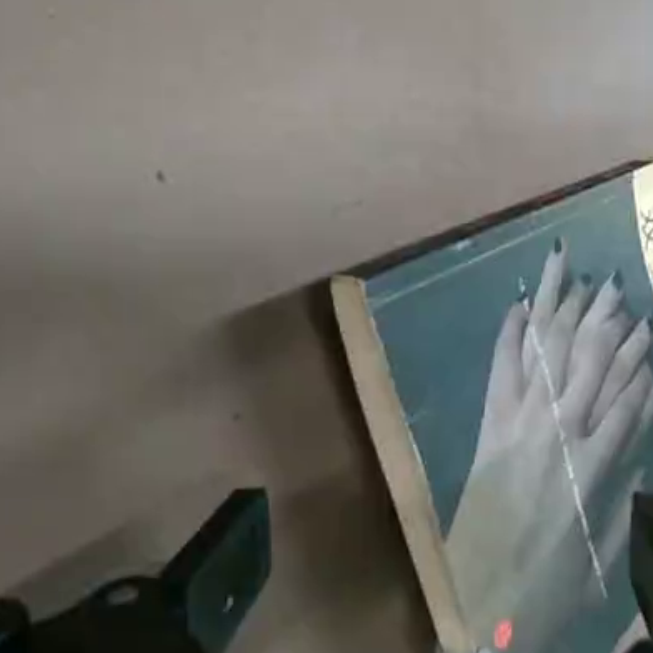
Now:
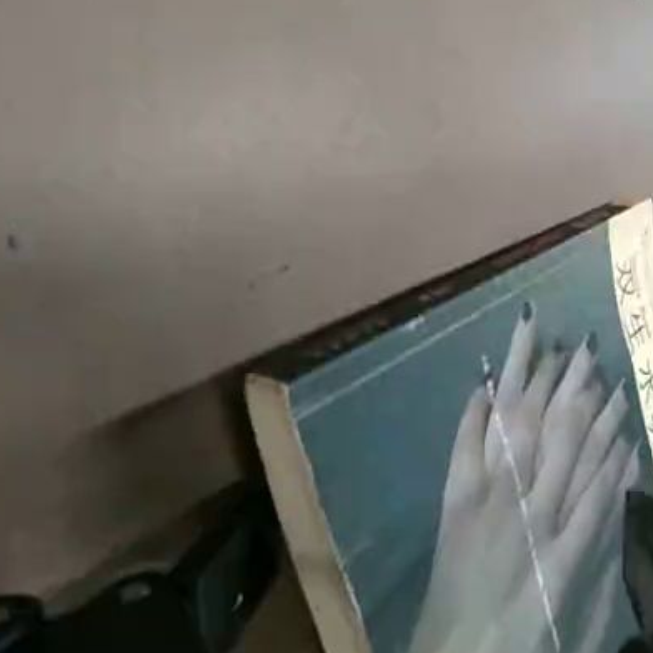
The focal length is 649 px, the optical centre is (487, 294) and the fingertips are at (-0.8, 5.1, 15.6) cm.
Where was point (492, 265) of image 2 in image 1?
[529, 205]
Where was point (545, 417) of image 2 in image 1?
[575, 336]
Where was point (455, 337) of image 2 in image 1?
[496, 259]
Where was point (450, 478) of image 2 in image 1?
[493, 374]
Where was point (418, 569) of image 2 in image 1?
[467, 441]
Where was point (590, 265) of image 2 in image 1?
[616, 210]
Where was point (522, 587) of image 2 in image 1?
[555, 474]
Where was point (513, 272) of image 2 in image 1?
[547, 209]
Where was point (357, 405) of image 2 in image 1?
[418, 304]
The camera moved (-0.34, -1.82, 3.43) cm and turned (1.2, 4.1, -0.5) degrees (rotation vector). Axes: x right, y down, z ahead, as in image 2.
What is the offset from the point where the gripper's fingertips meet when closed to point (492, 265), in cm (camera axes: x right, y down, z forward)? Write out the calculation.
Same point in image 1: (529, 205)
Lens distortion: small
Corrected for the turn = (529, 205) rotated by (-1.2, -4.1, 0.5) degrees = (483, 219)
Disparity in y = 219 - 265 = -46 px
Pixels from centre = 219 - 294 = -75 px
Depth = (focal length * move down - pixels from centre * move ahead) / disparity = (649 * (-1.82) - (-75) * 3.43) / (-46) = (-1181.18 - (-257.25)) / (-46) = -923.93 / (-46) = 20.1 cm
Right of the camera = (x - centre x) * depth / focal length = (492 - 487) * 20.1 / 649 = 0.2 cm
Down from the camera = (y - centre y) * depth / focal length = (265 - 294) * 20.1 / 649 = -0.9 cm
From the fingertips = (right, down, depth) - fingertips = (0.2, -0.9, 20.1) - (-0.8, 5.1, 15.6) = (1.0, -6.0, 4.5) cm
Between the fingers? no
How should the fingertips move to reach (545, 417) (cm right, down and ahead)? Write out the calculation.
Same point in image 1: (575, 336)
Lens distortion: small
Corrected for the turn = (575, 336) rotated by (-1.2, -4.1, 0.5) degrees = (528, 350)
Disparity in y = 350 - 417 = -67 px
Pixels from centre = 350 - 294 = 56 px
Depth = (focal length * move down - pixels from centre * move ahead) / disparity = (649 * (-1.82) - 56 * 3.43) / (-67) = (-1181.18 - 192.08) / (-67) = -1373.26 / (-67) = 20.5 cm
Right of the camera = (x - centre x) * depth / focal length = (545 - 487) * 20.5 / 649 = 1.8 cm
Down from the camera = (y - centre y) * depth / focal length = (417 - 294) * 20.5 / 649 = 3.9 cm
From the fingertips = (right, down, depth) - fingertips = (1.8, 3.9, 20.5) - (-0.8, 5.1, 15.6) = (2.6, -1.2, 4.9) cm
Between the fingers? no
